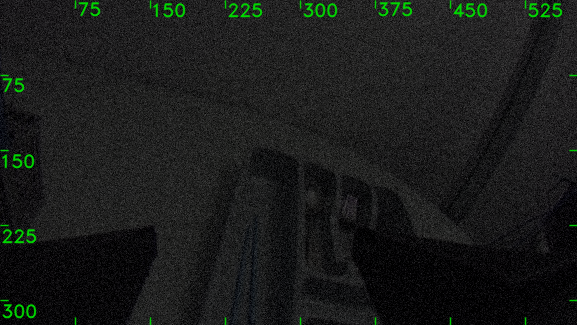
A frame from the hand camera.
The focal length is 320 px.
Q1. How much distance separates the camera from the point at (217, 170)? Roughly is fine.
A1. 511 millimeters.

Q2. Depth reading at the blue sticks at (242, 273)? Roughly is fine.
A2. 348 millimeters.

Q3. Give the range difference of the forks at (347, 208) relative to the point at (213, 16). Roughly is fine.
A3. -144 millimeters.

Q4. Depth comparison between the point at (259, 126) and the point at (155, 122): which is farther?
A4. The point at (259, 126).

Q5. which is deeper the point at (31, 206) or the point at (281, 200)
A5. The point at (281, 200).

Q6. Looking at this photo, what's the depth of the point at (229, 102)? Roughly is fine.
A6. 778 millimeters.

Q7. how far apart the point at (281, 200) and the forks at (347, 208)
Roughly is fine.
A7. 113 millimeters.

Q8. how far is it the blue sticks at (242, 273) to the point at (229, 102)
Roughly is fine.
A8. 521 millimeters.

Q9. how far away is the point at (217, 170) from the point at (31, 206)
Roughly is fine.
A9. 297 millimeters.

